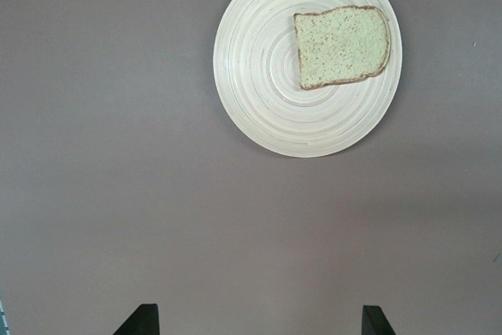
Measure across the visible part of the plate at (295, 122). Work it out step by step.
Actual size ≈ 30.9 cm
Edge pixels: (214, 67), (400, 67)
Apparent size = 400 − 214 = 186 px
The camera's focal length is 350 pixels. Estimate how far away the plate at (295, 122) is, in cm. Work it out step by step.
Distance = focal length × actual size / apparent size = 350 × 30.9 / 186 = 58.1 cm
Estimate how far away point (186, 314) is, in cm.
72.9
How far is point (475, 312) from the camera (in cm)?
66.5
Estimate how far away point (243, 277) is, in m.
0.69
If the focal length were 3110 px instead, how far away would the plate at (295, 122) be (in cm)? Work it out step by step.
Distance = focal length × actual size / apparent size = 3110 × 30.9 / 186 = 516.7 cm
